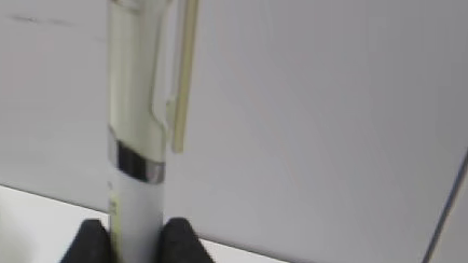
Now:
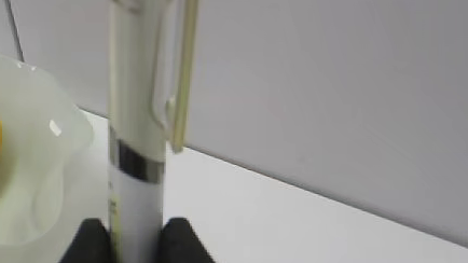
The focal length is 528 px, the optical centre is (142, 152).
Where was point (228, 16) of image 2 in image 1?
[96, 112]
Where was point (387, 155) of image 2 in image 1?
[227, 205]
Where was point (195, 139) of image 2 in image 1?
[89, 202]
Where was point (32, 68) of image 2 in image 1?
out of view
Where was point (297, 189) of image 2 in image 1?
hidden
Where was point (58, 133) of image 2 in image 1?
out of view
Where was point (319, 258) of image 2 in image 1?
out of view
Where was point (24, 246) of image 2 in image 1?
out of view
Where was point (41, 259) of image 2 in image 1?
out of view
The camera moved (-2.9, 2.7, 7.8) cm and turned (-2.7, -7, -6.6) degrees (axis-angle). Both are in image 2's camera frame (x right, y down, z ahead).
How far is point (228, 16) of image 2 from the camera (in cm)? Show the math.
Match in image 1: (96, 112)
Lens distortion: small
With the camera's turn undone = (96, 112) rotated by (2.7, 7, 6.6) degrees = (167, 86)
Shift in y = 86 - 16 = 70 px
Pixels from centre = 86 - 152 = -66 px
Depth = (focal length * move down - pixels from centre * move ahead) / shift = (528 * 2.7 - (-66) * 7.8) / 70 = (1425.6 - (-514.8)) / 70 = 1940.4 / 70 = 27.7 cm
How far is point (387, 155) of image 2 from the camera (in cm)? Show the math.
Match in image 1: (227, 205)
Lens distortion: small
With the camera's turn undone = (227, 205) rotated by (2.7, 7, 6.6) degrees = (289, 194)
Shift in x = 289 - 387 = -98 px
Pixels from centre = 289 - 142 = 147 px
Depth = (focal length * move right - pixels from centre * move ahead) / shift = (528 * (-2.9) - 147 * 7.8) / (-98) = (-1531.2 - 1146.6) / (-98) = -2677.8 / (-98) = 27.3 cm
